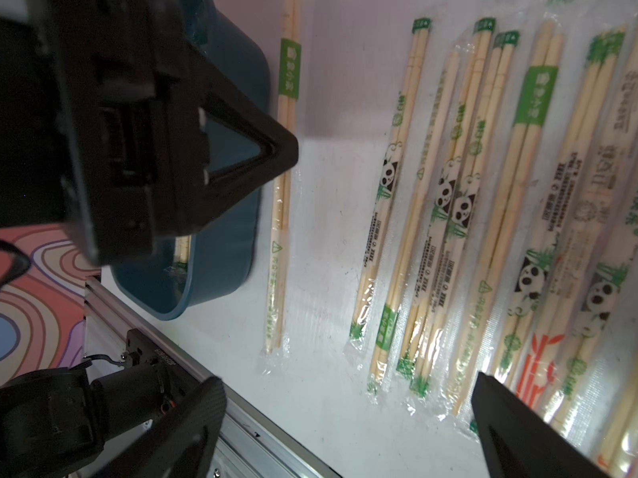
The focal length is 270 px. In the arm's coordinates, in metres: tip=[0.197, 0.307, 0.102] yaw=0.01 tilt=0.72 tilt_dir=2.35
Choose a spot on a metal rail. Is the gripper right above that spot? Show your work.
Metal rail: pixel (251, 438)
Where the gripper would land: (428, 329)
Error right in the image ≈ -0.174 m
Error up in the image ≈ -0.126 m
Image right, in the arm's axes = (cos(yaw), sin(yaw)) = (cos(0.01), sin(0.01)) = (1.000, 0.010)
Image up, in the arm's axes = (-sin(yaw), cos(yaw)) = (-0.010, 1.000)
Move = error right * image right + error up * image up = -0.174 * (1.000, 0.010) + (-0.126) * (-0.010, 1.000) = (-0.173, -0.128) m
Target = tip + move = (0.197, 0.307) + (-0.173, -0.128) = (0.024, 0.179) m
Distance to move = sqrt((-0.173)^2 + (-0.128)^2) = 0.215 m
Lined up (within 0.02 m)? 0.215 >= 0.02, so no
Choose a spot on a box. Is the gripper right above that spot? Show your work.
Box: pixel (231, 231)
Where the gripper would land: (428, 329)
Error right in the image ≈ -0.153 m
Error up in the image ≈ 0.060 m
Image right, in the arm's axes = (cos(yaw), sin(yaw)) = (cos(0.01), sin(0.01)) = (1.000, 0.010)
Image up, in the arm's axes = (-sin(yaw), cos(yaw)) = (-0.010, 1.000)
Move = error right * image right + error up * image up = -0.153 * (1.000, 0.010) + 0.060 * (-0.010, 1.000) = (-0.154, 0.058) m
Target = tip + move = (0.197, 0.307) + (-0.154, 0.058) = (0.043, 0.365) m
Distance to move = sqrt((-0.154)^2 + 0.058^2) = 0.165 m
Lined up (within 0.02 m)? 0.165 >= 0.02, so no
